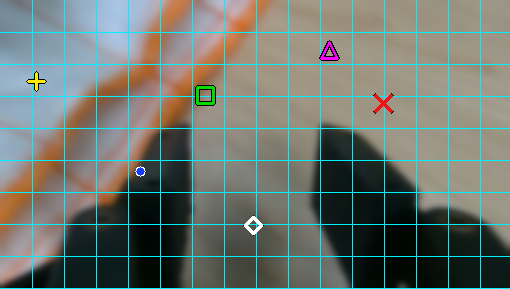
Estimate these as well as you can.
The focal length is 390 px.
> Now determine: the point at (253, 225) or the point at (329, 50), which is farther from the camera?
The point at (329, 50)
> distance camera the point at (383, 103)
15.8 cm
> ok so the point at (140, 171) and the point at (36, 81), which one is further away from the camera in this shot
The point at (36, 81)
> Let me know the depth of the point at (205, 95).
14.5 cm
